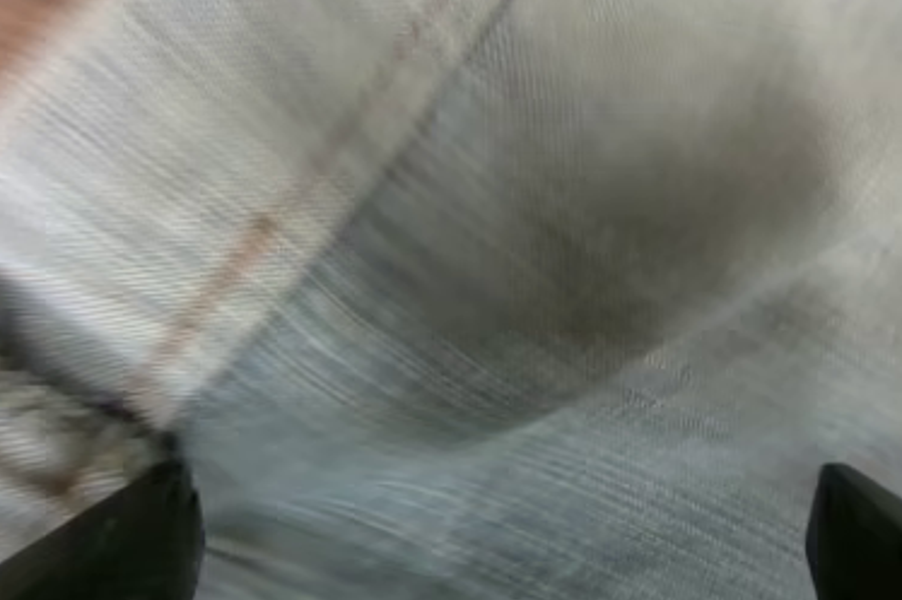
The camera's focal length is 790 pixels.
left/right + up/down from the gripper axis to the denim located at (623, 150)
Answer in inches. 0.7 inches right, 1.3 inches up.
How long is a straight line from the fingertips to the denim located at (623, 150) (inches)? Roughly 2.0 inches.
